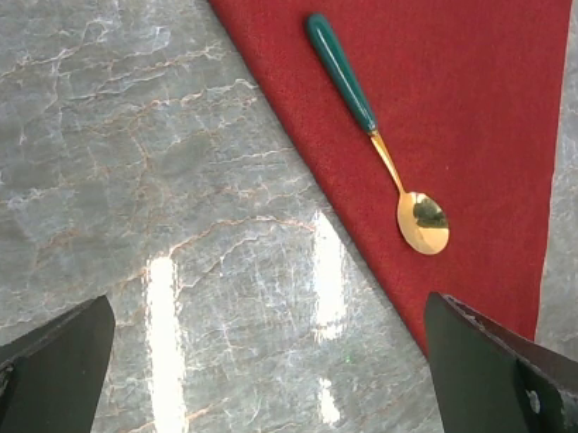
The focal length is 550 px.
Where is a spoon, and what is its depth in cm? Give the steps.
Pixel: (420, 216)
Endpoints: (318, 15), (438, 253)
Span in the image = √((438 - 318)² + (253 - 15)²) = 267 px
Real span ≈ 18.4 cm
Depth = focal length × real span / span in the image = 550 × 18.4 / 267 = 37.9 cm
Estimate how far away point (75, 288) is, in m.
0.29
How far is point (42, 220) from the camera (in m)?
0.28
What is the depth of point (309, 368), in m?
0.37
